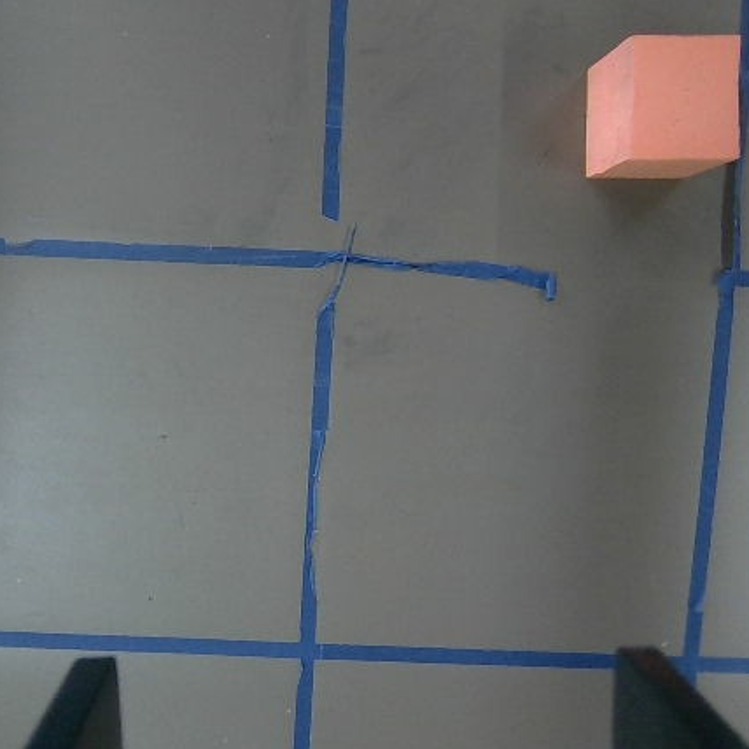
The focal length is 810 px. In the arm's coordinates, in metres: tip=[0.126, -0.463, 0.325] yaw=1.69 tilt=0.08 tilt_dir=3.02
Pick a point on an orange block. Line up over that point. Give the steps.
Orange block: at (660, 121)
Spot straight below the gripper: (316, 461)
Error right in the picture ~ 0.179 m
Error up in the picture ~ 0.178 m
Picture right, in the arm's axes = (cos(yaw), sin(yaw)) = (cos(1.69), sin(1.69)) = (-0.119, 0.993)
Picture up, in the arm's axes = (-sin(yaw), cos(yaw)) = (-0.993, -0.119)
Move = error right * picture right + error up * picture up = 0.179 * (-0.119, 0.993) + 0.178 * (-0.993, -0.119) = (-0.198, 0.157) m
Target = tip + move = (0.126, -0.463) + (-0.198, 0.157) = (-0.072, -0.306) m
Distance to move = sqrt((-0.198)**2 + 0.157**2) = 0.253 m
Lined up already (within 0.02 m)? 0.253 >= 0.02, so no
